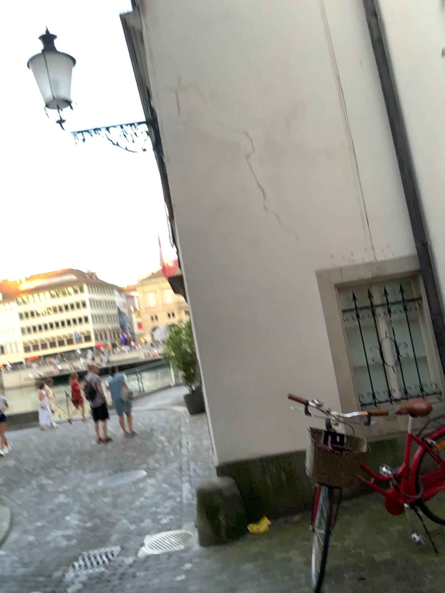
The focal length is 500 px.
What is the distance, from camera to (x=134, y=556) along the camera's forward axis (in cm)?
423

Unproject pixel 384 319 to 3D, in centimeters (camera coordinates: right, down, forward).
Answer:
(157, 29, 477)

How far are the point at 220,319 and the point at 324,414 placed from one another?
68.1 inches

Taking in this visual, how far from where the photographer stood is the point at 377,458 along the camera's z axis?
4.39 m

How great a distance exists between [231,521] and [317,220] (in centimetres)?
278

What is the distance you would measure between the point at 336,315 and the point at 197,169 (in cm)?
191

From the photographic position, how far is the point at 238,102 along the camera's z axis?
4789mm

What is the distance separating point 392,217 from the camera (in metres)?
4.62

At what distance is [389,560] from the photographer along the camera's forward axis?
3.10m

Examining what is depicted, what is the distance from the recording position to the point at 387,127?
15.2 ft

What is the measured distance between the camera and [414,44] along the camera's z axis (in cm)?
387

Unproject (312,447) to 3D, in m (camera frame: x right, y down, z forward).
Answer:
(0.54, 0.93, 2.92)

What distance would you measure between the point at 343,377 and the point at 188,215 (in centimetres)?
210

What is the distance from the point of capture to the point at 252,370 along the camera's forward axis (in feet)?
15.0

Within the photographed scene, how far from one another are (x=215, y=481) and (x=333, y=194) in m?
2.86

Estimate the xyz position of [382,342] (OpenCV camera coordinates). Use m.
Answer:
(1.55, 0.51, 4.77)

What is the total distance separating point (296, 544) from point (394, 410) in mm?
1401

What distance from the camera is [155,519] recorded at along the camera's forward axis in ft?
15.8
